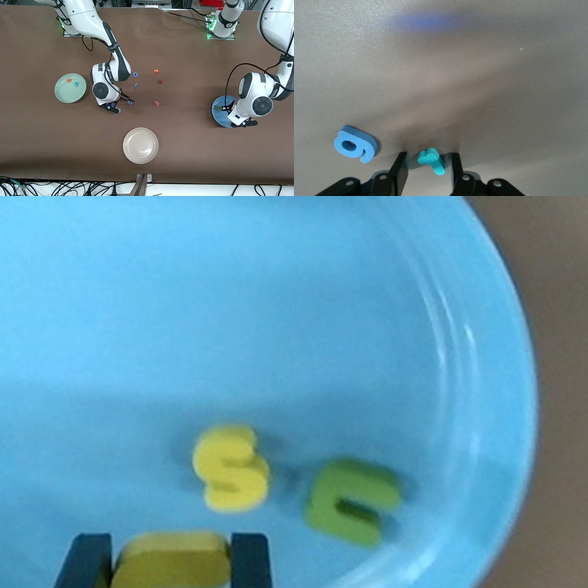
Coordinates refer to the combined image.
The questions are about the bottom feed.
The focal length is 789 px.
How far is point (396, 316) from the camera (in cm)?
21.2
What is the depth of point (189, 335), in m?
0.225
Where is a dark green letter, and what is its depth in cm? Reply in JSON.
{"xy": [351, 499], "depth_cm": 23.3}
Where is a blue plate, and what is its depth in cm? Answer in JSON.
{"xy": [70, 255], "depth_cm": 22.1}
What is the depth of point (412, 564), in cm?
22.6
